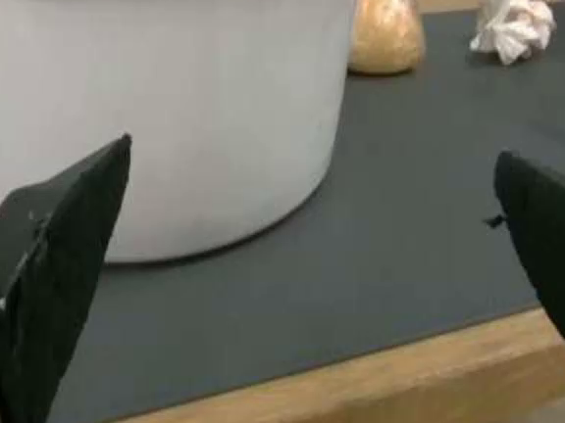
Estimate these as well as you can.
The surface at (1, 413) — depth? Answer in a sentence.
It's roughly 79 mm from the lens.
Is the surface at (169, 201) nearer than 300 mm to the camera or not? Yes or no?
yes
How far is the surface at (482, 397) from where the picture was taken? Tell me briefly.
Roughly 170 mm.
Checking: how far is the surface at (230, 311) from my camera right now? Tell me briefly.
Approximately 179 mm.
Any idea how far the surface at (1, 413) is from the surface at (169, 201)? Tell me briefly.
roughly 101 mm
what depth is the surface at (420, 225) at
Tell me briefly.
Somewhere near 222 mm.
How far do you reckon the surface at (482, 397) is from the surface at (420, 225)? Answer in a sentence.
It's about 69 mm.
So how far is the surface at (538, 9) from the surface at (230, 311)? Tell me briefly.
Around 370 mm, point to point.
